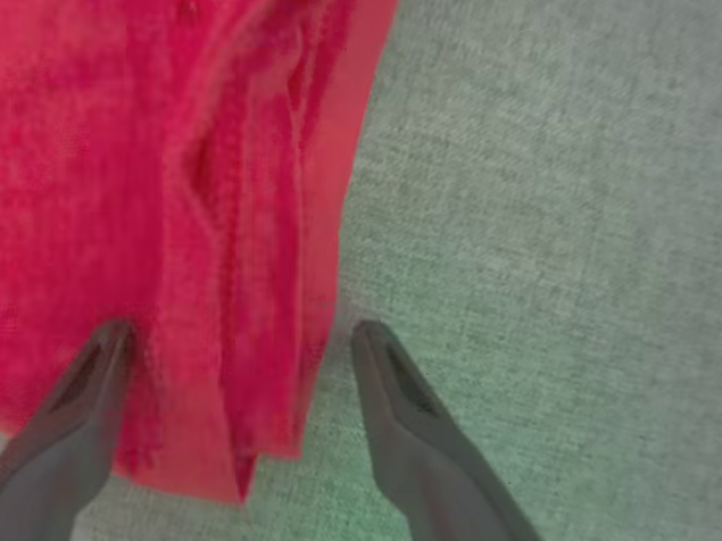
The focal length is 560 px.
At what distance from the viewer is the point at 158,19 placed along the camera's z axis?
0.092 m

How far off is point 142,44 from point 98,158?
0.021 metres

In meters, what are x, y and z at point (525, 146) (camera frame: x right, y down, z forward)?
(0.030, -0.024, 0.115)

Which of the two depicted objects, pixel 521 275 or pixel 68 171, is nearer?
pixel 68 171

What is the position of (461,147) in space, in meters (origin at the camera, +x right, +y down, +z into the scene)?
(0.018, -0.023, 0.112)

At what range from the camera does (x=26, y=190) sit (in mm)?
88

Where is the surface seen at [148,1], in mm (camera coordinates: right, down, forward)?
(-36, -46, 91)

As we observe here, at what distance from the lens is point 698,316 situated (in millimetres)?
125

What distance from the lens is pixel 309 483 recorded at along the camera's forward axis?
4.12 inches

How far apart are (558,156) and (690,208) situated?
0.096ft

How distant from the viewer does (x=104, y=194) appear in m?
0.091

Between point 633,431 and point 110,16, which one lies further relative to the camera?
point 633,431

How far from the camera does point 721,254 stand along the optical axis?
0.127 meters

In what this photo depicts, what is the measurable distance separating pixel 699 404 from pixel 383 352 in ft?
0.225

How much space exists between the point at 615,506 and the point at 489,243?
5.8 centimetres

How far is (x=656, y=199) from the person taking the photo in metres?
0.123

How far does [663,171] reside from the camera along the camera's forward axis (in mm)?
123

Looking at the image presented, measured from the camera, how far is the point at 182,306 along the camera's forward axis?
9.1 centimetres

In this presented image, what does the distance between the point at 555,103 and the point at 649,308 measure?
4.4cm

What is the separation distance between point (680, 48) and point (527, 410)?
0.077m
